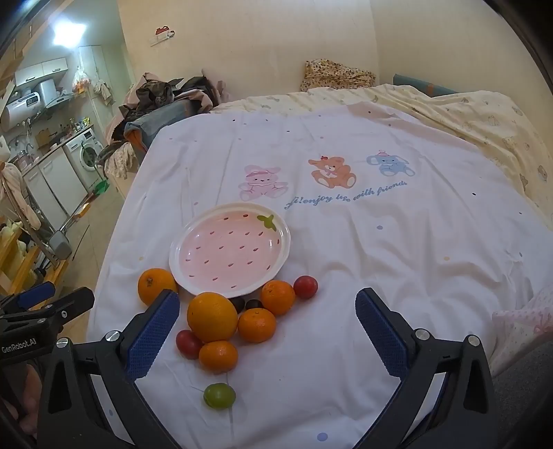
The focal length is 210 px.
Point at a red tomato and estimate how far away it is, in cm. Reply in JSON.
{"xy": [306, 286], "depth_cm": 25.6}
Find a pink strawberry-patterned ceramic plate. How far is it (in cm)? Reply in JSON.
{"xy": [235, 247], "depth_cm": 35.6}
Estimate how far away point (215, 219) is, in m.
0.393
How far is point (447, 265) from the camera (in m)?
0.228
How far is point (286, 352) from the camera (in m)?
0.204
